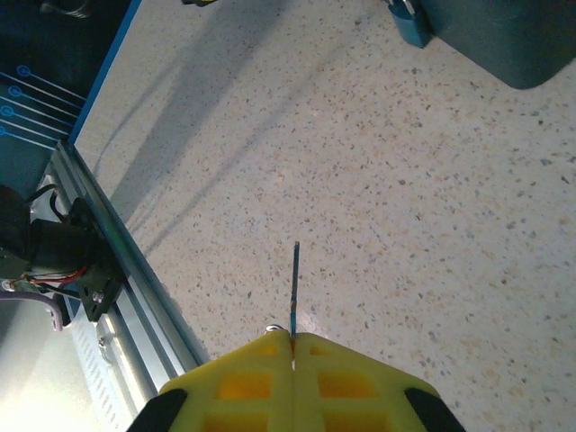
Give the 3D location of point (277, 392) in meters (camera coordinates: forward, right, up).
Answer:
(0.063, -0.002, -0.031)

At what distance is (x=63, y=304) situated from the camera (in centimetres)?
47.4

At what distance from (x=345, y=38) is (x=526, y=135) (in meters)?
0.154

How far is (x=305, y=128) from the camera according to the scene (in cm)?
27.2

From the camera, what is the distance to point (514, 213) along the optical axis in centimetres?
17.2

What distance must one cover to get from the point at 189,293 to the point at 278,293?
103mm

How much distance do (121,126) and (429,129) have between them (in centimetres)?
43.3

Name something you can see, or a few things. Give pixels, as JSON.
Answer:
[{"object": "key", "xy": [294, 288]}]

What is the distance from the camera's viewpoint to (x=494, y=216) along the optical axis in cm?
17.7

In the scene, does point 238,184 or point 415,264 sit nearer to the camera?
point 415,264

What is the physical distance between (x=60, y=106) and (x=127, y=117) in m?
0.246

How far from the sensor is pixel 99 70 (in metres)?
0.638

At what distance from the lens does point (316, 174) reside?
0.837ft

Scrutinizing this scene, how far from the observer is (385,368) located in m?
0.071

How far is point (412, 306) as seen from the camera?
192 mm

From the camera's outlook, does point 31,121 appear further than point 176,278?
Yes

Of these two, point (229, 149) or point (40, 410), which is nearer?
point (229, 149)

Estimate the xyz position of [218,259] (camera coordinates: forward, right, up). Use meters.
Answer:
(0.300, -0.060, -0.034)
